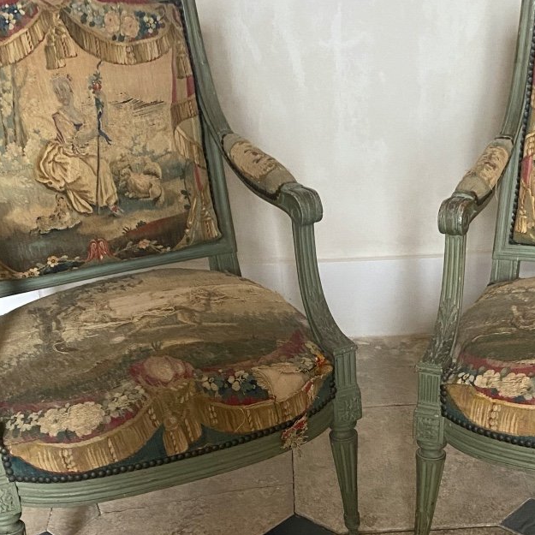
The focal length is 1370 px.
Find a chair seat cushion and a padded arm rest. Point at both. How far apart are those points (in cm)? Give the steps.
Chair seat cushion: pixel (145, 370), depth ~ 221.1 cm
Padded arm rest: pixel (474, 187), depth ~ 234.9 cm
Offset in the image plane ~ 62.7 cm
Depth offset = 234.9 - 221.1 = 13.8 cm
Straight-line distance = sqrt(offset in the image plane**2 + depth offset**2) = sqrt(62.7**2 + 13.8**2) = 64.2 cm
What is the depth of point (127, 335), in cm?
229.0
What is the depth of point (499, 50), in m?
3.04
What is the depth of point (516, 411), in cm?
223.4
